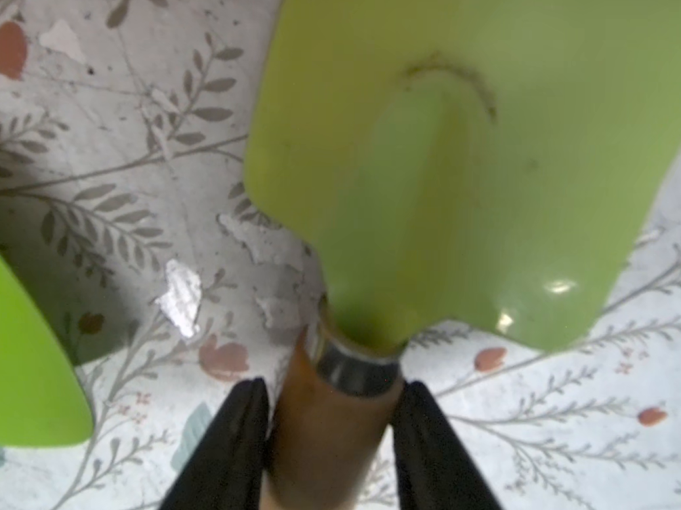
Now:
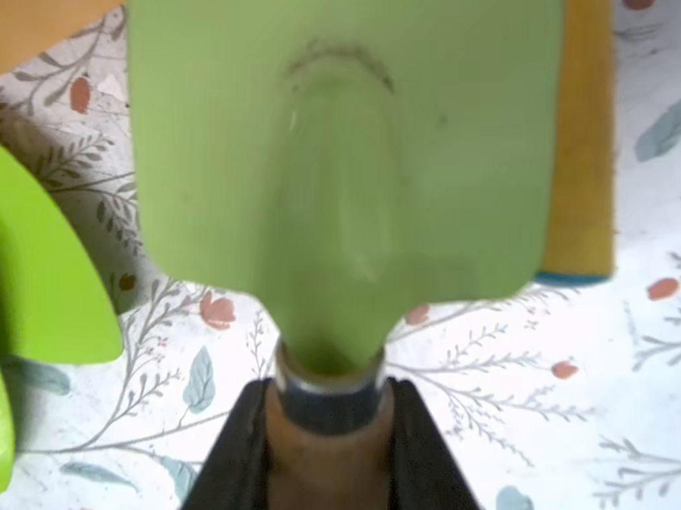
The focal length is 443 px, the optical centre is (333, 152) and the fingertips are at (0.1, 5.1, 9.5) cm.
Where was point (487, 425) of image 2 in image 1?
[555, 478]
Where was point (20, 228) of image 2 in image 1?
out of view
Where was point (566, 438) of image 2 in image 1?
[640, 486]
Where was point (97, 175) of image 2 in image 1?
[41, 174]
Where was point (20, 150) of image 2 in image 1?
out of view
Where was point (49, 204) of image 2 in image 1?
out of view
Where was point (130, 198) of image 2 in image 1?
[95, 209]
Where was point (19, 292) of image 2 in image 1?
out of view
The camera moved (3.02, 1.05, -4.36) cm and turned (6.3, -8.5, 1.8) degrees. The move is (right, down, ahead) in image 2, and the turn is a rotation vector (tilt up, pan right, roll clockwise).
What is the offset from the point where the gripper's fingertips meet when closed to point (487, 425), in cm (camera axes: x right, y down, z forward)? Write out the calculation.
In image 1: (555, 478)
Lens distortion: small
Without the rotation = (555, 478) rotated by (-6.3, 8.5, -1.8) degrees = (687, 590)
Shift in x = 687 - 487 = 200 px
Pixels from centre = 687 - 333 = 354 px
Depth = (focal length × move right - pixels from centre × move ahead) / shift = (443 × 3.02 - 354 × (-4.36)) / 200 = (1337.86 - (-1543.44)) / 200 = 2881.3 / 200 = 14.4 cm
Right of the camera ≈ 5.0 cm
Down from the camera ≈ 8.3 cm
From the fingertips = (right, down, depth) - fingertips = (5.0, 8.3, 14.4) - (0.1, 5.1, 9.5) = (4.9, 3.2, 4.9) cm
Between the fingers? no
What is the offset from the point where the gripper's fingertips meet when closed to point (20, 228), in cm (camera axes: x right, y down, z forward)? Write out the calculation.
In image 1: out of view, so can't triangulate
Depth ≈ 14.6 cm
Right of the camera ≈ -10.3 cm
Down from the camera ≈ 2.3 cm
From the fingertips = (right, down, depth) - fingertips = (-10.3, 2.3, 14.6) - (0.1, 5.1, 9.5) = (-10.4, -2.8, 5.1) cm
Between the fingers? no
